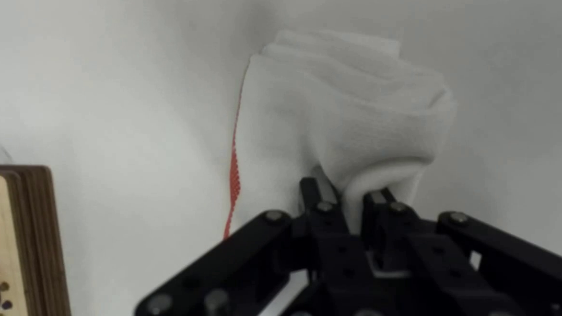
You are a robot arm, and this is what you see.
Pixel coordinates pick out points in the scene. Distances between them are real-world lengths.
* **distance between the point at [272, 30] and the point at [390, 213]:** 0.112 m.
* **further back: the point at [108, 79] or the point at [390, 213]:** The point at [108, 79].
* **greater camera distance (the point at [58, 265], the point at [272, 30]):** The point at [58, 265].
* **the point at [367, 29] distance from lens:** 0.173 m.
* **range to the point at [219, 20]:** 0.188 m.
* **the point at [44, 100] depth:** 0.221 m.
